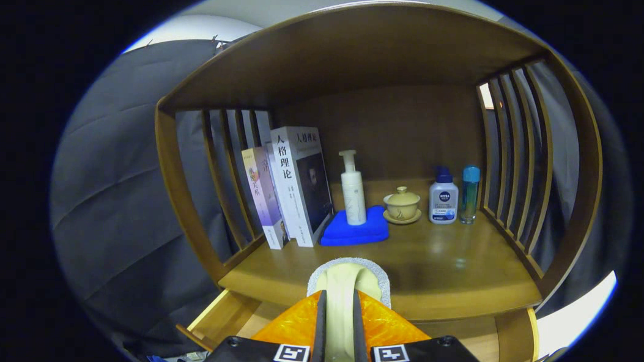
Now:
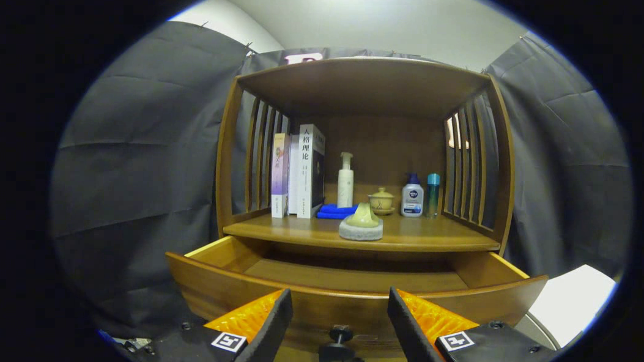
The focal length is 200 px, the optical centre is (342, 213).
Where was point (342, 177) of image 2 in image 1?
[346, 184]
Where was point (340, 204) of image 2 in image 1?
[350, 219]
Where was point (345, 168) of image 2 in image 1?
[349, 171]
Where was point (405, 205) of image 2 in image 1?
[434, 211]
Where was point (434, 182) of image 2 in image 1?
[472, 179]
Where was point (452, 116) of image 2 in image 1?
[490, 83]
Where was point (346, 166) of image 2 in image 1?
[350, 168]
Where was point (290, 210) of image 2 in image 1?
[290, 235]
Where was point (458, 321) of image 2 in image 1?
on the gripper
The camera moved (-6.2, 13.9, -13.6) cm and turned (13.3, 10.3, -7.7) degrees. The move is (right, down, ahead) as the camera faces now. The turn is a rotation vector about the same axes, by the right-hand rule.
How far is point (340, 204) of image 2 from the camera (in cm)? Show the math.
In image 1: (350, 219)
Lens distortion: small
Corrected for the turn = (350, 219) rotated by (-13.3, -10.3, 7.7) degrees = (309, 266)
Parallax in y = 266 − 204 = 62 px
Pixels from centre = 266 − 213 = 53 px
Depth = (focal length × move down − pixels from centre × move ahead) / parallax = (200 × 13.9 − 53 × (-13.6)) / 62 = (2780 − (-720.8)) / 62 = 3500.8 / 62 = 56.5 cm
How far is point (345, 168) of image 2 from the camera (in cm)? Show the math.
In image 1: (349, 171)
Lens distortion: too large to triangulate
Depth ≈ 55.4 cm
